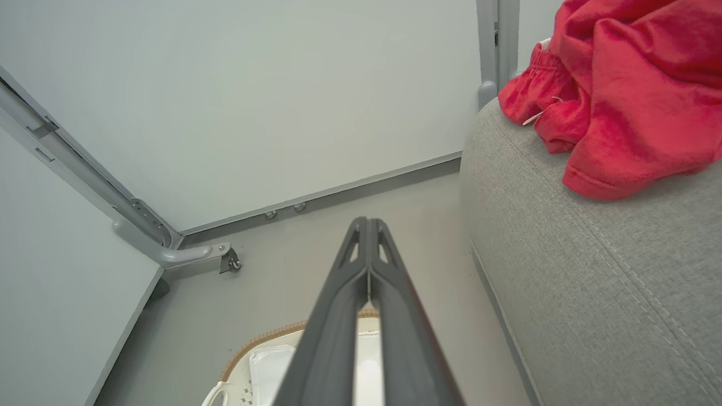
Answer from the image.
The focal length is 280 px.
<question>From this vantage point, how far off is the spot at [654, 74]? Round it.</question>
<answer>I'd estimate 19 cm.</answer>
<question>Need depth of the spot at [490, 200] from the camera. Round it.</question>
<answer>Close to 35 cm.</answer>
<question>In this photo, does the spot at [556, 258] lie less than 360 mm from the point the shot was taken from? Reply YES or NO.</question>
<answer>YES</answer>
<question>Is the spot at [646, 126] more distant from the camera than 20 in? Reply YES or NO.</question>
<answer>NO</answer>
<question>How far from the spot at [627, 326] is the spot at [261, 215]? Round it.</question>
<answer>It comes to 99 cm.</answer>
